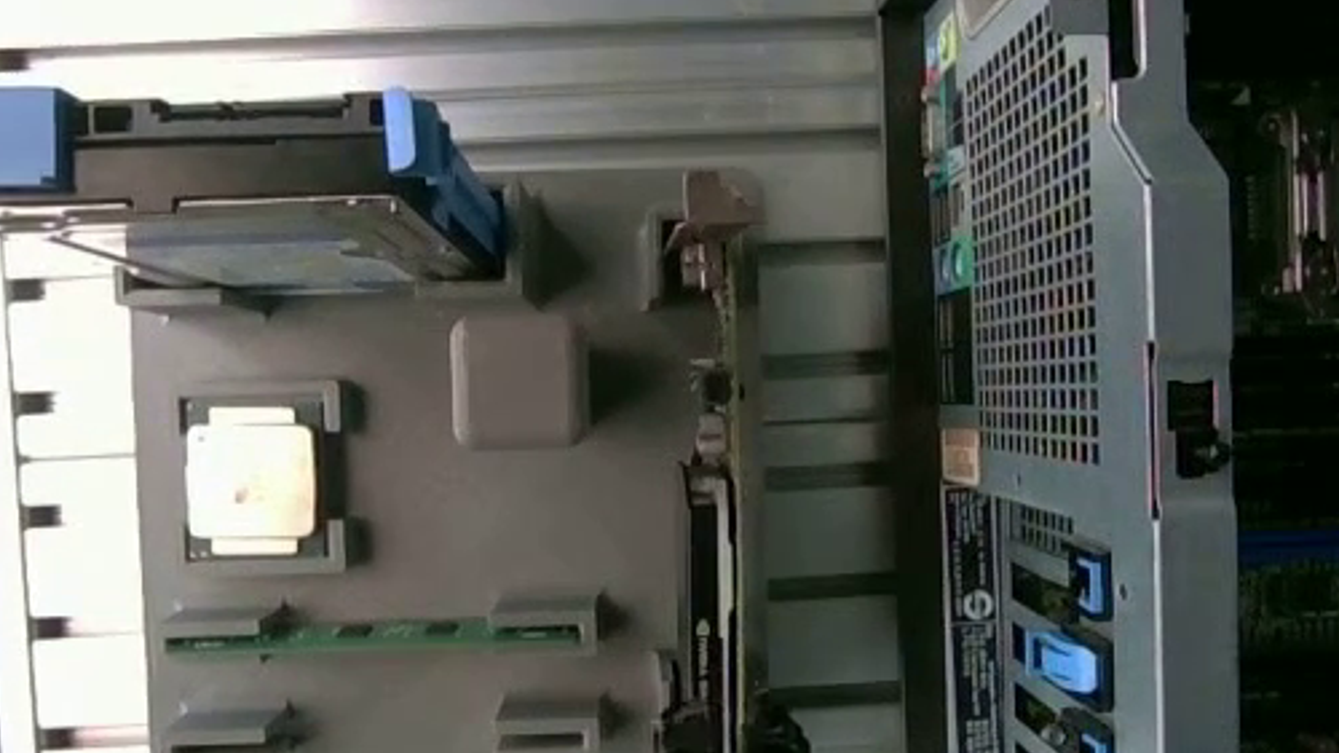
Is the width of the grey block near <518, 363> above 5 cm? Reply YES or NO.
NO
What's the range from the camera to the grey block near <518, 363>? Give it in centimeters. A rough figure will do.
23 cm
